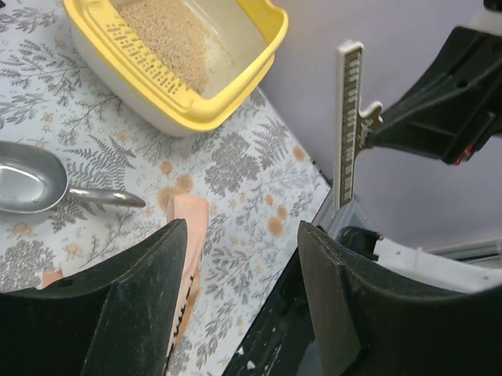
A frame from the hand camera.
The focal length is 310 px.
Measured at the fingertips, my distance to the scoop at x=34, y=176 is 34.3 centimeters.
